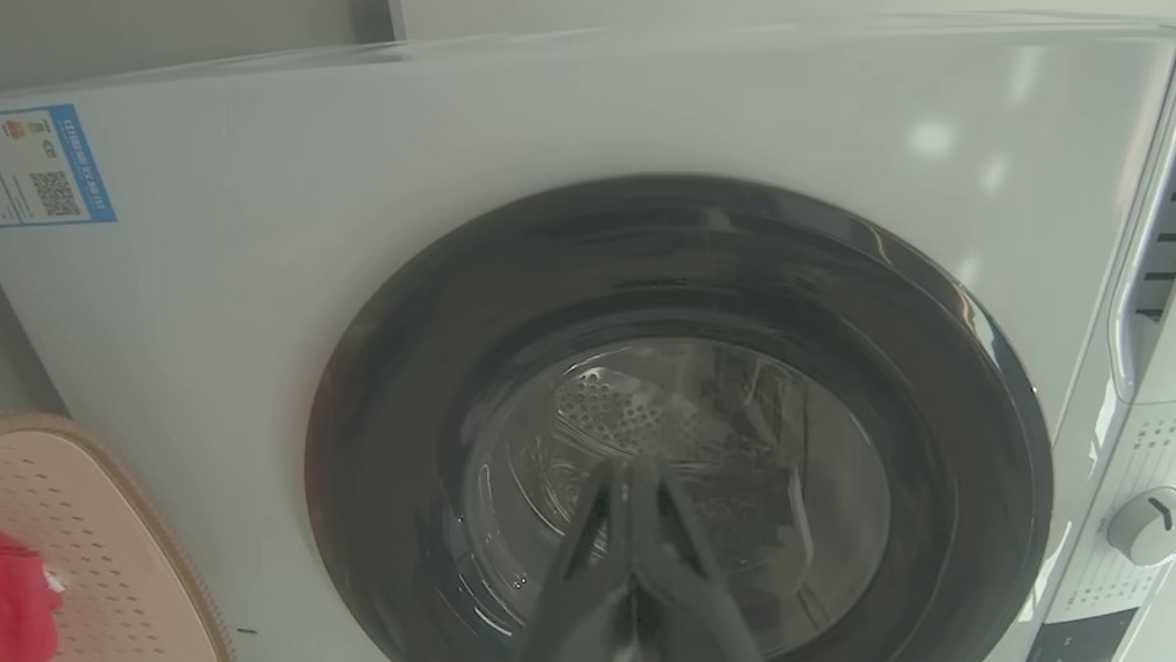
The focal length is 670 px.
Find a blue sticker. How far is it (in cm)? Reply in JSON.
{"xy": [20, 159], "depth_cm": 38.8}
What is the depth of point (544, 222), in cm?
34.7
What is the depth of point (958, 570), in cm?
43.8
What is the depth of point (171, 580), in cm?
48.1
